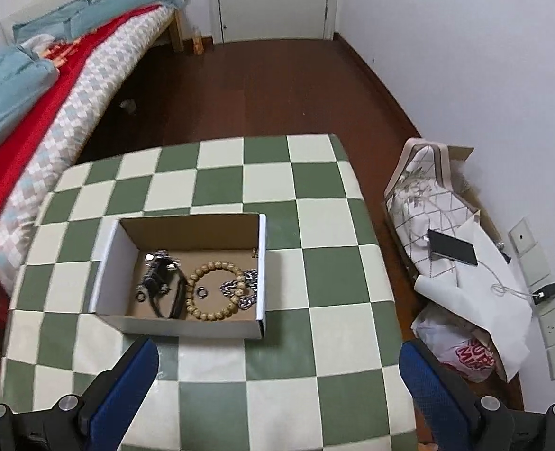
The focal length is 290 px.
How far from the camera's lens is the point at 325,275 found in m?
0.356

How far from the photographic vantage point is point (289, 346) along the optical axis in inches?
12.00

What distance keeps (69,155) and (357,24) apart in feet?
6.073

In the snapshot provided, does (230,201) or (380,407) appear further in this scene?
(230,201)

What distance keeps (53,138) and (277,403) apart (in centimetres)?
75.0

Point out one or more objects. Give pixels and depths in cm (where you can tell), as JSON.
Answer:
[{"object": "open cardboard box", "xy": [117, 266], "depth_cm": 31.0}, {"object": "wooden bead bracelet", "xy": [215, 291]}, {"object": "phone", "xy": [453, 247], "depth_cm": 65.9}, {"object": "black strap", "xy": [170, 300], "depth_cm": 33.4}, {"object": "green-and-white checkered table", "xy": [280, 400], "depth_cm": 26.9}]

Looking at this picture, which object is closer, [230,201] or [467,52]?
[230,201]

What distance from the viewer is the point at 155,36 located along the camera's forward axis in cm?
119.3

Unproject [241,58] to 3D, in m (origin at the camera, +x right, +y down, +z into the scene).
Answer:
(-0.242, -1.145, 1.759)

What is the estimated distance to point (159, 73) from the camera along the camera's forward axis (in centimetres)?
169.2

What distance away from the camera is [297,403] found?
0.267 metres

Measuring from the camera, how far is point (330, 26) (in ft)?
6.283

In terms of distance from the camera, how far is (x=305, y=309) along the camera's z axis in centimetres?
33.0

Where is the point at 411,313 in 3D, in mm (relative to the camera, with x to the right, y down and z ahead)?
(399, 255, 777)

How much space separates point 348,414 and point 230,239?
248 millimetres

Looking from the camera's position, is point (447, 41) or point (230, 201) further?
point (447, 41)

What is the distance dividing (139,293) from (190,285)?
0.072m

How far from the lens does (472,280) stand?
59.0cm
